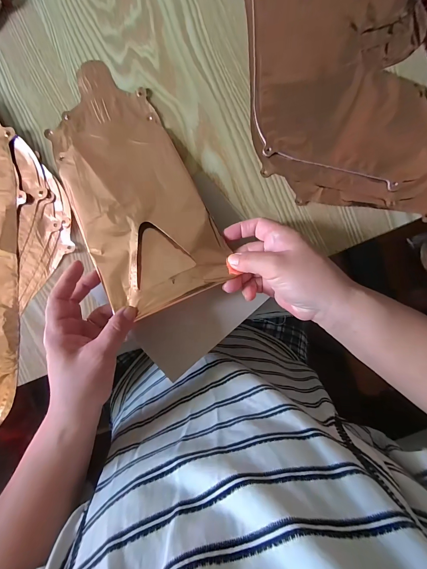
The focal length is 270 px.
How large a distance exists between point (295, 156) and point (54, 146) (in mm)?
284

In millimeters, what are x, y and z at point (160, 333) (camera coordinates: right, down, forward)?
(-64, 58, 315)

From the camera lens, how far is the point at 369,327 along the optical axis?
0.229 meters

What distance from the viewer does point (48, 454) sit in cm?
23.0

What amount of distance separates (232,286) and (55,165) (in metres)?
0.249

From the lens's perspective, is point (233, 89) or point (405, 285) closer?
point (233, 89)

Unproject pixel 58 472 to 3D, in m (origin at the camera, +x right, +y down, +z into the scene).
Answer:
(-0.141, 0.169, 0.234)

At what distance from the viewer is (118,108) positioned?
0.306m

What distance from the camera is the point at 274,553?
0.160 meters

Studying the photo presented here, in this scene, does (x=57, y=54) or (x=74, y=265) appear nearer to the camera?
(x=74, y=265)

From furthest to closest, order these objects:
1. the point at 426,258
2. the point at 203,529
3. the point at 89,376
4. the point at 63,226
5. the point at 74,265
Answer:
1. the point at 426,258
2. the point at 63,226
3. the point at 74,265
4. the point at 89,376
5. the point at 203,529

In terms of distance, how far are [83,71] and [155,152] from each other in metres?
0.129

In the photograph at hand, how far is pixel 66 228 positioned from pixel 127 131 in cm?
13.4

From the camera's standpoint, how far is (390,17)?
1.076 feet

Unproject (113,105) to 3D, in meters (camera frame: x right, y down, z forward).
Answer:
(-0.118, -0.210, 0.306)

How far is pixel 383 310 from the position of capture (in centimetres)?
22.9

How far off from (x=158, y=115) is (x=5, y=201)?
0.205m

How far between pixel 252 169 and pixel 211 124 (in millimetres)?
72

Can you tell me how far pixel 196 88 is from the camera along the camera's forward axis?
0.315 meters

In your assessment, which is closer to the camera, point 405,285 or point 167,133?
point 167,133

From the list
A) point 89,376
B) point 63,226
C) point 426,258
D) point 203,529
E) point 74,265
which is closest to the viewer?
point 203,529

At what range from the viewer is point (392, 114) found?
334 mm

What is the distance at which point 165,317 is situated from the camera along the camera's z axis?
0.316 meters
